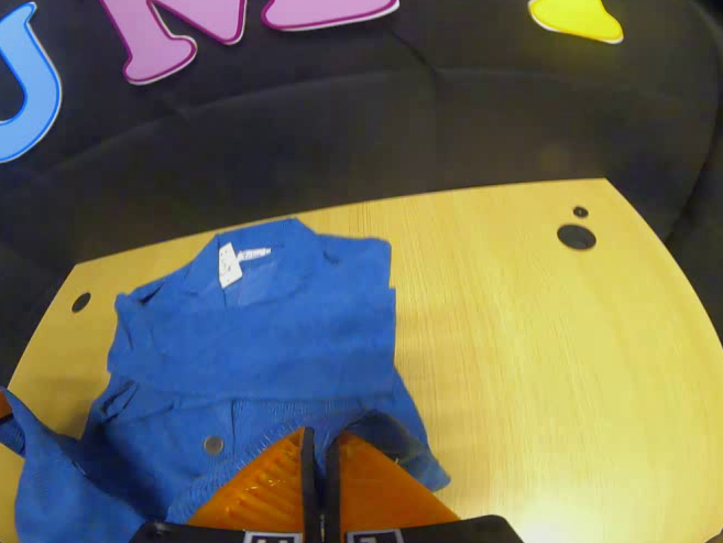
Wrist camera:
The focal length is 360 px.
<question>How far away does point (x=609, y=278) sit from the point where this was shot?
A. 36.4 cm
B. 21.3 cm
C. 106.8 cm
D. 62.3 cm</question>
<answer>A. 36.4 cm</answer>
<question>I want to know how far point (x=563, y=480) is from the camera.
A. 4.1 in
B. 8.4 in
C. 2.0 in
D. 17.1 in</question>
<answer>B. 8.4 in</answer>
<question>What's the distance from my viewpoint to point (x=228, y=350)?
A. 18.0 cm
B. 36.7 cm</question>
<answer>B. 36.7 cm</answer>
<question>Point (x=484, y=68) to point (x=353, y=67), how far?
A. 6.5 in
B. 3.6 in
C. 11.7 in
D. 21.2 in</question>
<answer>A. 6.5 in</answer>
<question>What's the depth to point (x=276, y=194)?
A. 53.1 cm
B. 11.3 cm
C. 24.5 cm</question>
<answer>A. 53.1 cm</answer>
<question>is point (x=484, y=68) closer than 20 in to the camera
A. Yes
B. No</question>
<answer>A. Yes</answer>
